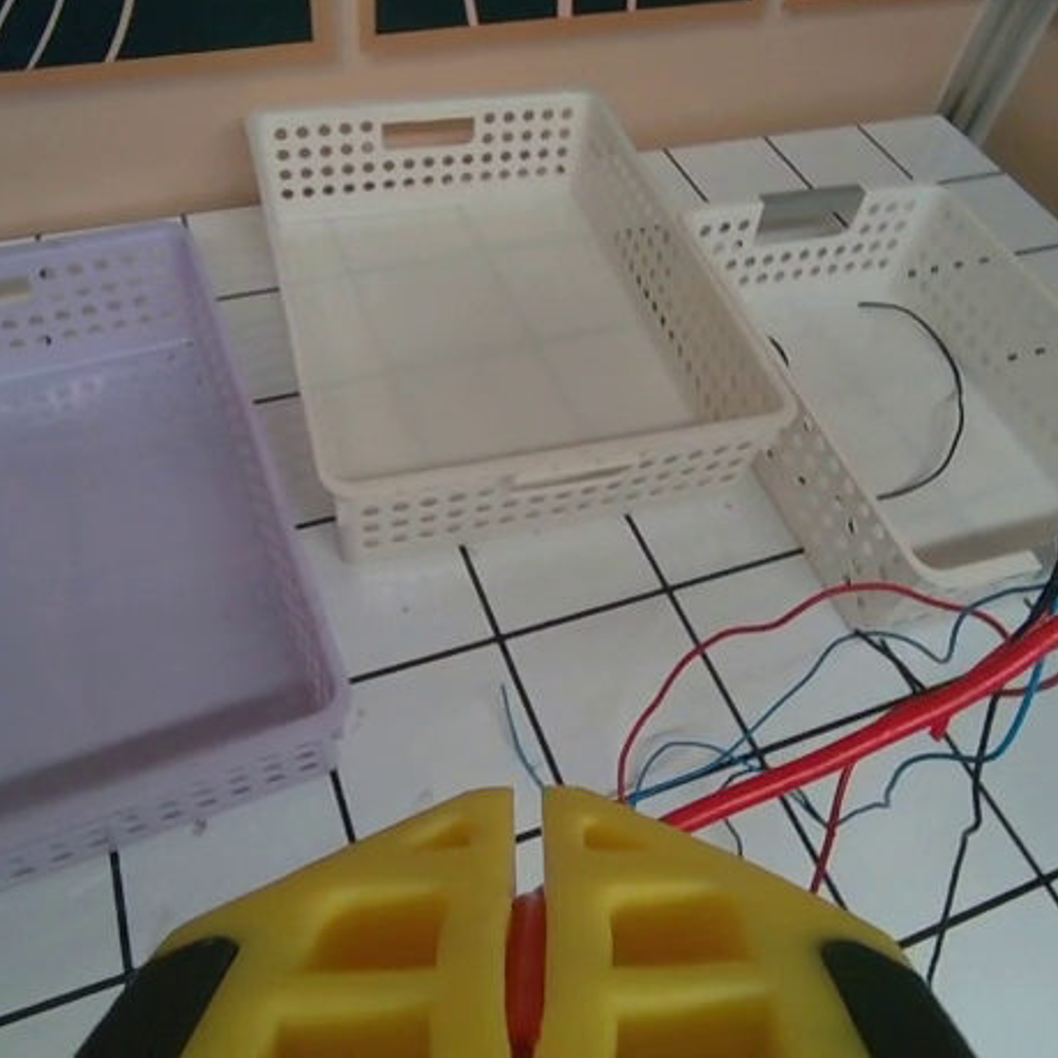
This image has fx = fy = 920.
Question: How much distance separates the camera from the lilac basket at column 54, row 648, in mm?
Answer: 447 mm

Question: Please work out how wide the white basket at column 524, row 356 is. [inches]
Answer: 10.3 in

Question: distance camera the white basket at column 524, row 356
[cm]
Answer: 60.1 cm

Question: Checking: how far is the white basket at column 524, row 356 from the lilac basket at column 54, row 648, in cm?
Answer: 32.9 cm

